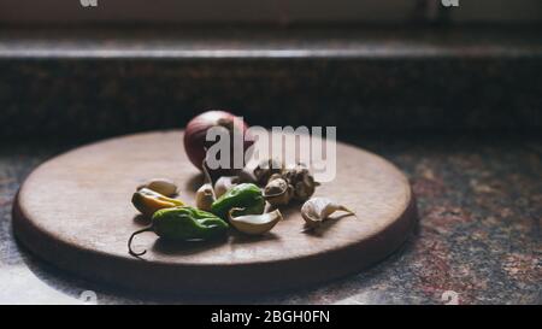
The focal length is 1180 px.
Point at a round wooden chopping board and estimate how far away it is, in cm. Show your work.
Position in the image: (270, 262)
Opposite edges: (13, 215), (407, 233)
Size in pixels = √((407 - 13)² + (233 - 215)²) = 394 px
Real size ≈ 29.6 cm
Distance from the camera = focal length × real size / size in pixels = 1180 × 29.6 / 394 = 88.6 cm
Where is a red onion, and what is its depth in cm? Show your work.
Position in the image: (201, 131)
Opposite edges: (184, 146), (240, 119)
Size in pixels = √((240 - 184)² + (146 - 119)²) = 62 px
Real size ≈ 5.2 cm
Distance from the camera = focal length × real size / size in pixels = 1180 × 5.2 / 62 = 99.0 cm
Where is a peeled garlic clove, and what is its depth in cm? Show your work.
Position in the image: (254, 222)
Opposite edges: (230, 222), (281, 219)
Size in pixels = √((281 - 230)² + (222 - 219)²) = 51 px
Real size ≈ 3.7 cm
Distance from the camera = focal length × real size / size in pixels = 1180 × 3.7 / 51 = 85.6 cm
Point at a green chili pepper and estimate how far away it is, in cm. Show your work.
Position in the image: (183, 225)
Opposite edges: (131, 234), (225, 222)
Size in pixels = √((225 - 131)² + (234 - 222)²) = 95 px
Real size ≈ 6.8 cm
Distance from the camera = focal length × real size / size in pixels = 1180 × 6.8 / 95 = 84.5 cm
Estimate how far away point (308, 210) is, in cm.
89.3
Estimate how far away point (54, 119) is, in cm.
118.9
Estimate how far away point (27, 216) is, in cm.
90.7
